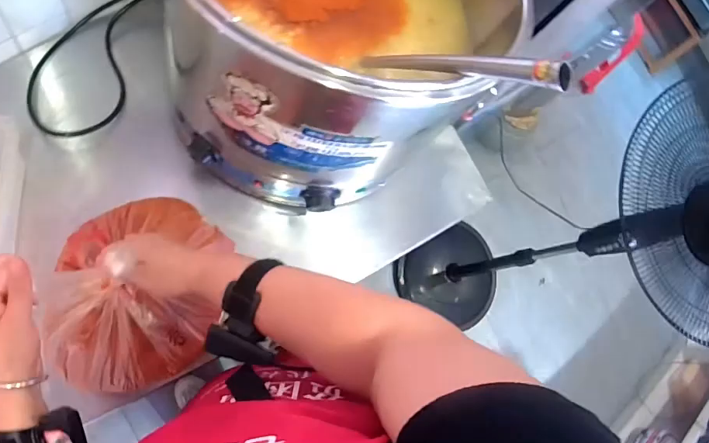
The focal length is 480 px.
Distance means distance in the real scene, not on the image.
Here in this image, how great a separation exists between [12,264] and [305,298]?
254 mm

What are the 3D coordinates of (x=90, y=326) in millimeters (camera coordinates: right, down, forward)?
(-303, 122, 483)

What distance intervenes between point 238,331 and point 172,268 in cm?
8.8

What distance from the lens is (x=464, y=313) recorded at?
1.678m

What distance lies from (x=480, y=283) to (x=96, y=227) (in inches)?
53.86

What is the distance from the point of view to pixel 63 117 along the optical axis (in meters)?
0.632

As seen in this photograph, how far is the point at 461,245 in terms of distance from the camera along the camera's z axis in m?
1.594

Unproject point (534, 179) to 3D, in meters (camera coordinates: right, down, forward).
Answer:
(0.762, -0.178, 1.903)

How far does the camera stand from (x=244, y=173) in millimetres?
639

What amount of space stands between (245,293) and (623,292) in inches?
77.49

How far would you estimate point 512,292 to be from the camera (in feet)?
5.681

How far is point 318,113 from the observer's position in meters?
0.566

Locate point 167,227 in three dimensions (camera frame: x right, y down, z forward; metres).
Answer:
(-0.234, 0.007, 0.569)

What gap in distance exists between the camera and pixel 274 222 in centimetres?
108.7

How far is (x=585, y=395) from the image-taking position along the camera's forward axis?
1.728 metres

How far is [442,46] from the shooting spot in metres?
0.614
